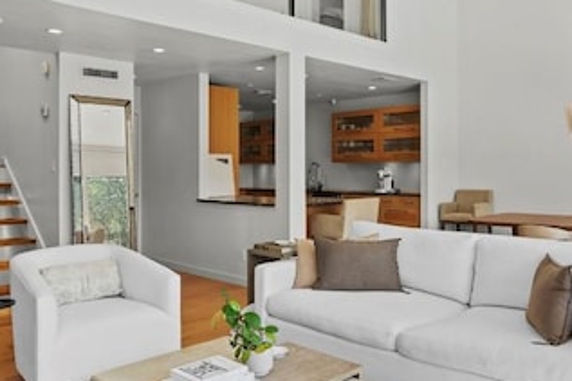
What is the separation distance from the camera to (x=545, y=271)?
2.75 meters

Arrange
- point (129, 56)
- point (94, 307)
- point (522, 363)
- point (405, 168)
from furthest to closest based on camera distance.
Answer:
point (405, 168) → point (129, 56) → point (94, 307) → point (522, 363)

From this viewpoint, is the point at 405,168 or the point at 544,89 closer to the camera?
the point at 544,89

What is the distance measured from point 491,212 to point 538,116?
1382 millimetres

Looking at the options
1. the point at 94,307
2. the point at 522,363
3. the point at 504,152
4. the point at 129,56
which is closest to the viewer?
the point at 522,363

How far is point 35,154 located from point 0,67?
2255 mm

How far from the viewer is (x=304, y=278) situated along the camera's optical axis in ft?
12.4

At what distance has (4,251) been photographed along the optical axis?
256 inches

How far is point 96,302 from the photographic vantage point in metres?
3.80

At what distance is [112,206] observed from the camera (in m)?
6.00

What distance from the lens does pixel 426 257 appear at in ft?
11.8

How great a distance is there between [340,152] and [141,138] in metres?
2.94

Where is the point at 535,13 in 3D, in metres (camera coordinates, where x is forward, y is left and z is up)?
(6.74, -3.16, 2.25)

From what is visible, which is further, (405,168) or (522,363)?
(405,168)

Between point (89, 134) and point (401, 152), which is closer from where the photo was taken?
point (89, 134)

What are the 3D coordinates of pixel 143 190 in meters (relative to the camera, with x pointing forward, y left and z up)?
(7.85, 1.82, 0.01)

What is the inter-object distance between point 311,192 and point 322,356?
614 centimetres

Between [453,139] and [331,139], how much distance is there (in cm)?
236

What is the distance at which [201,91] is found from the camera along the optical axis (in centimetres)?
677

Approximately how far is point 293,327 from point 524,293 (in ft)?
4.61

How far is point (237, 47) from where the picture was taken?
5.18 meters

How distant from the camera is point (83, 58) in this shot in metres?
5.80

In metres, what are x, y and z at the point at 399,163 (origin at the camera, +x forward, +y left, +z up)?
(8.58, -1.77, 0.42)
